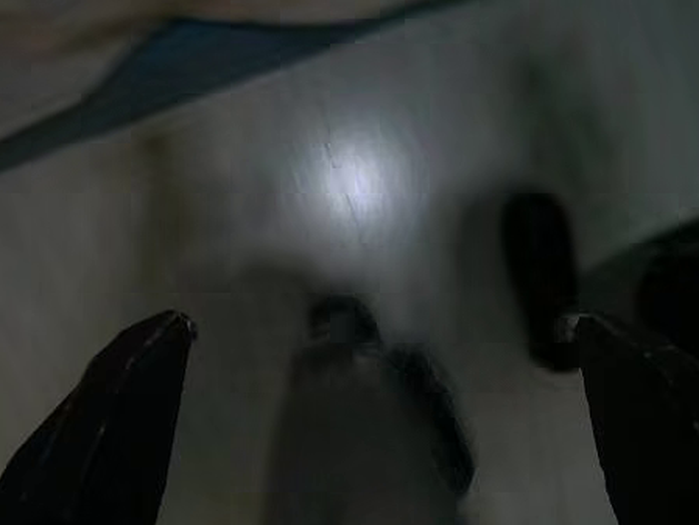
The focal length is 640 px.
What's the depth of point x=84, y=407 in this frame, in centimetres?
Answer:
7.8 cm
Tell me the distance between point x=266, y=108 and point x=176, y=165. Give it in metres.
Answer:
0.105 m
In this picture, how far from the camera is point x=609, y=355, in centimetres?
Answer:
9.9 cm
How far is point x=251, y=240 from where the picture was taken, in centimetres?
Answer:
63.2 cm
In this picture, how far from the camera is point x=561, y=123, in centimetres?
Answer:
62.6 cm
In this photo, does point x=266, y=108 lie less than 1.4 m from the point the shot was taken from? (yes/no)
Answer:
Yes
